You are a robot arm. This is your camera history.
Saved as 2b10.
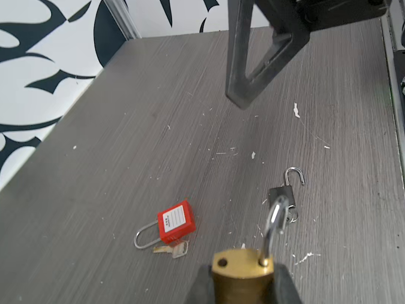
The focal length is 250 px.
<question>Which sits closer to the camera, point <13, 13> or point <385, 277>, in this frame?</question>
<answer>point <385, 277></answer>
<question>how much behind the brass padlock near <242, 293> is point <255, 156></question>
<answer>about 31.3 centimetres</answer>
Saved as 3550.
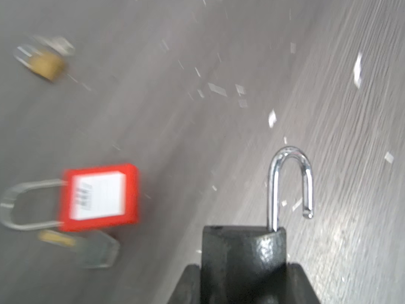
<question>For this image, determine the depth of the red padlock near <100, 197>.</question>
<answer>about 18.6 centimetres</answer>
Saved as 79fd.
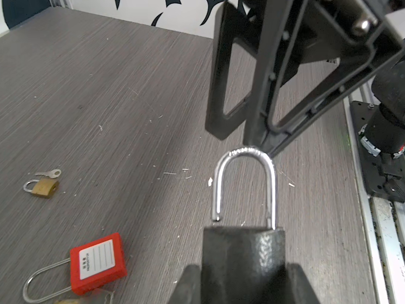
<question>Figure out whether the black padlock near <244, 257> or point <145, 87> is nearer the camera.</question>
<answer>the black padlock near <244, 257></answer>
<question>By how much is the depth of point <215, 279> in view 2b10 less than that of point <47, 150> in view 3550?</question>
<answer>13.0 centimetres</answer>
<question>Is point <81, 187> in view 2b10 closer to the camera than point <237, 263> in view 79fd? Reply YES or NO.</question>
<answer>NO</answer>
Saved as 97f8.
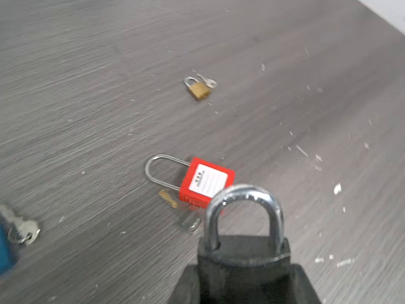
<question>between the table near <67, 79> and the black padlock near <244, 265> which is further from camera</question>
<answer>the table</answer>
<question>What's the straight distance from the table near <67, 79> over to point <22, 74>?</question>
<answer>about 4.8 centimetres</answer>
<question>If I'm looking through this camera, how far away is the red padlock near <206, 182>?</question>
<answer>about 24.5 centimetres</answer>
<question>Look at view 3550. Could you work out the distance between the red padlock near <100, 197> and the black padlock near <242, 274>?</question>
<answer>about 12.8 centimetres</answer>
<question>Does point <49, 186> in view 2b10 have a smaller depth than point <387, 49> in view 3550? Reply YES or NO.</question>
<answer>NO</answer>
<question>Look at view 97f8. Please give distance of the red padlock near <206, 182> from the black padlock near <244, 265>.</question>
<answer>about 16.3 centimetres</answer>
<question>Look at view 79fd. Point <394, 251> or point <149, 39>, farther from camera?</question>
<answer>point <149, 39></answer>
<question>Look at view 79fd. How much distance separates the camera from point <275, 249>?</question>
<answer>about 9.2 centimetres</answer>
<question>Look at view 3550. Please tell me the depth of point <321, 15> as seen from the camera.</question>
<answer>about 26.0 centimetres</answer>
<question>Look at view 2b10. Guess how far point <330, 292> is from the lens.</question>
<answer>about 26.3 centimetres</answer>
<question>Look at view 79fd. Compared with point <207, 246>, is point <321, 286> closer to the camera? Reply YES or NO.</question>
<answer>NO</answer>
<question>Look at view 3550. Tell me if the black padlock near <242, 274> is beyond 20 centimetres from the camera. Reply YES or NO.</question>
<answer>NO</answer>
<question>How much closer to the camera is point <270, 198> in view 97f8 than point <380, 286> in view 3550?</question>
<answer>10.1 centimetres</answer>
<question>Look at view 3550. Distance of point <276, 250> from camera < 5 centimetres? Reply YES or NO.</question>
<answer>NO</answer>
